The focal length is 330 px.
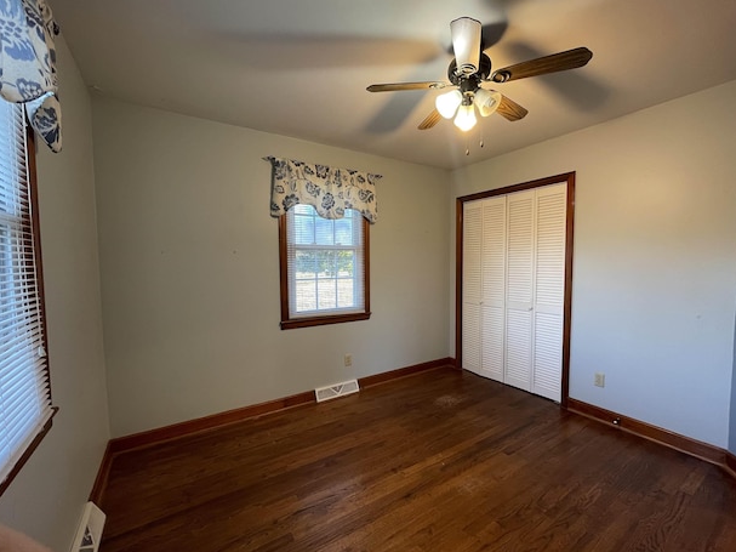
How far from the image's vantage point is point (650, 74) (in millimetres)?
1938

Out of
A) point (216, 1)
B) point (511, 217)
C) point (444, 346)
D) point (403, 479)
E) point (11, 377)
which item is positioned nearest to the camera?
point (11, 377)

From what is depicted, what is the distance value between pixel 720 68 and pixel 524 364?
2527 millimetres

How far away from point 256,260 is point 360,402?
5.23 ft

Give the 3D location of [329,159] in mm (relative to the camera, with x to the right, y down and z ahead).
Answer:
(-360, -1096, 3157)

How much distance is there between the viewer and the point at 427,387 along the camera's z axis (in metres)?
3.40

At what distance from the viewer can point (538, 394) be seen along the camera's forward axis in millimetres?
3126

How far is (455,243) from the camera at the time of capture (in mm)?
3944

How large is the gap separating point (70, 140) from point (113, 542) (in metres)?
1.99

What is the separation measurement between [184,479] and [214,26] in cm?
246

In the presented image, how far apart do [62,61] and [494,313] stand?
370cm

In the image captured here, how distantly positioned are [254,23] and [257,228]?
4.95ft

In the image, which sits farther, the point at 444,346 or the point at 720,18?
the point at 444,346

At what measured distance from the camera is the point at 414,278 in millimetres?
3747

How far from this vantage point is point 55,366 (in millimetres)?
1413

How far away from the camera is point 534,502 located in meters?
1.76

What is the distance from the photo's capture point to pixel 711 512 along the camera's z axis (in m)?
1.66

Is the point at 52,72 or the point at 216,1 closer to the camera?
the point at 52,72

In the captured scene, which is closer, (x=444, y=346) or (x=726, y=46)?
(x=726, y=46)

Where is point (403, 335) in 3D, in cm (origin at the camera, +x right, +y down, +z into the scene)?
(40, 67, 369)

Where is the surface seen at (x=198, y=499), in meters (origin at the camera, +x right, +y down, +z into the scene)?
(-0.94, 1.24, 1.85)

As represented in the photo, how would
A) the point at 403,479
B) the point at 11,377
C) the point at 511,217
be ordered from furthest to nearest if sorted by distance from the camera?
the point at 511,217 → the point at 403,479 → the point at 11,377

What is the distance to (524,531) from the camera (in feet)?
5.15
